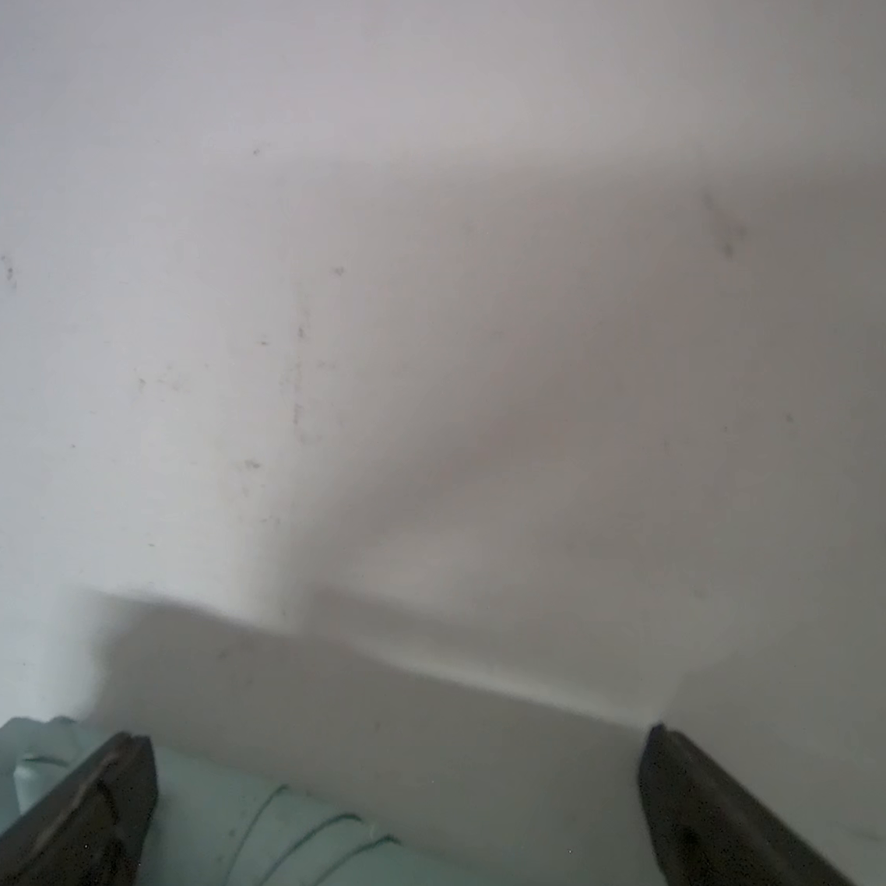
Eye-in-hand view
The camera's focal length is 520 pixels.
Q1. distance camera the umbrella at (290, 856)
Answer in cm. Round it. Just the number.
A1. 9

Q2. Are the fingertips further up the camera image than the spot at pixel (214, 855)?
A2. yes

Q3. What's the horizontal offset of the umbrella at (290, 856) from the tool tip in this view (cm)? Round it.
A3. 2 left

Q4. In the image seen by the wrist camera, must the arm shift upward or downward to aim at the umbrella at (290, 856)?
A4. down

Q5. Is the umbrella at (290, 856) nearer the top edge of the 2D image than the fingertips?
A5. no

